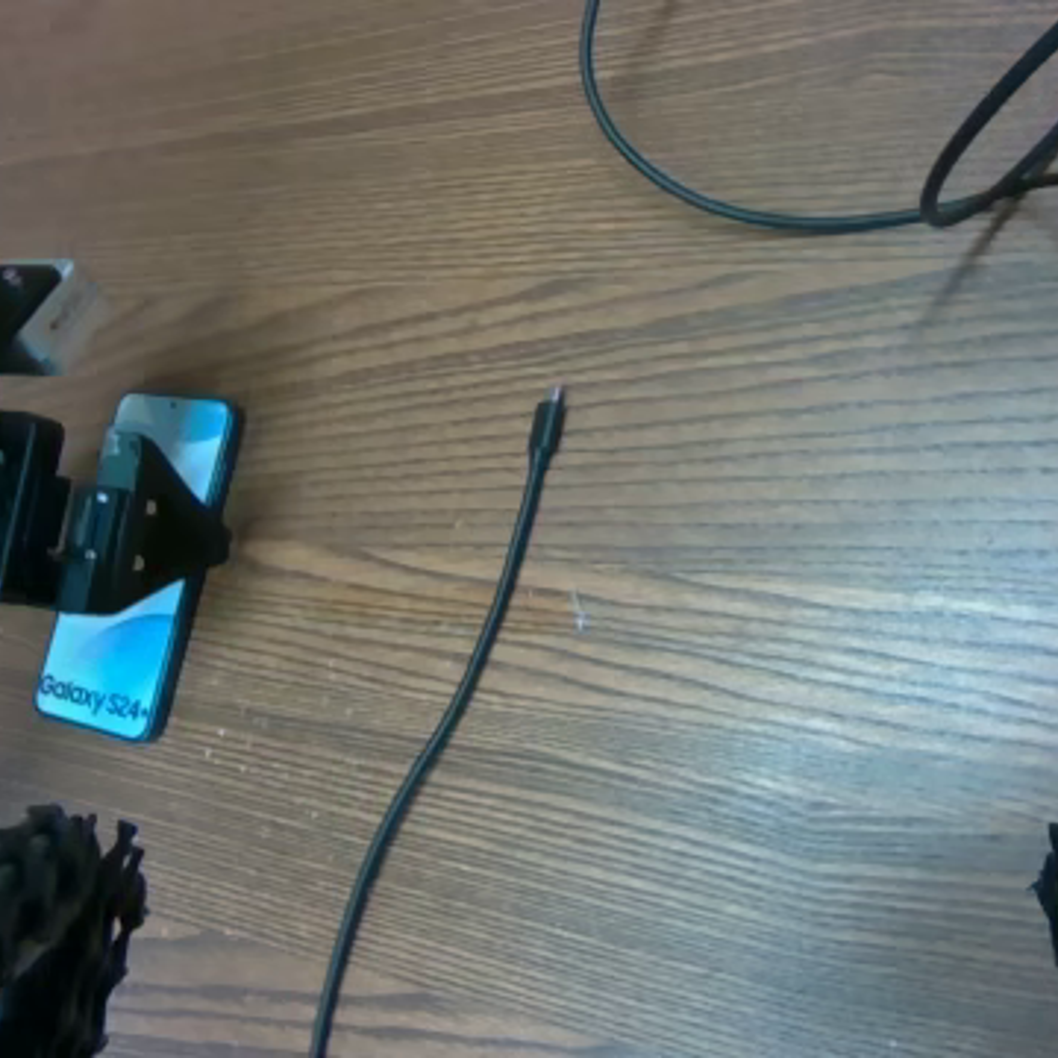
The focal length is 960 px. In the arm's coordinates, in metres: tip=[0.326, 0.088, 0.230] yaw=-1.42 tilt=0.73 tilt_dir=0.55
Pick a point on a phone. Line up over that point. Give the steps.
Phone: pixel (116, 656)
Going straight down, the gripper lands at: (846, 787)
Gap right in the picture ~ -0.316 m
Gap up in the picture ~ 0.049 m
Picture right, in the arm's axes = (cos(yaw), sin(yaw)) = (cos(-1.42), sin(-1.42)) = (0.150, -0.989)
Picture up, in the arm's axes = (-sin(yaw), cos(yaw)) = (0.989, 0.150)
Move = gap right * picture right + gap up * picture up = -0.316 * (0.150, -0.989) + 0.049 * (0.989, 0.150) = (0.001, 0.320) m
Target = tip + move = (0.326, 0.088) + (0.001, 0.320) = (0.327, 0.408) m
Length of the move = sqrt(0.001**2 + 0.320**2) = 0.320 m
Already lined up (within 0.02 m)? 0.320 >= 0.02, so no
